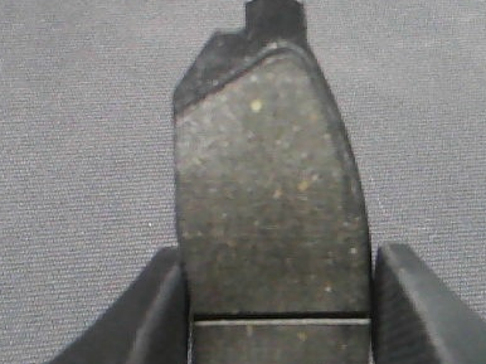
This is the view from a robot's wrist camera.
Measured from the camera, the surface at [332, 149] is 10.8 centimeters away.
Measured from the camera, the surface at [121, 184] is 33.4 centimeters away.
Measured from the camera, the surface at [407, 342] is 9.5 centimeters away.
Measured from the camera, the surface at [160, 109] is 35.5 centimeters away.
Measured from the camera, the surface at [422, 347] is 8.7 centimeters away.
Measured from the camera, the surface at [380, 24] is 38.7 centimeters away.
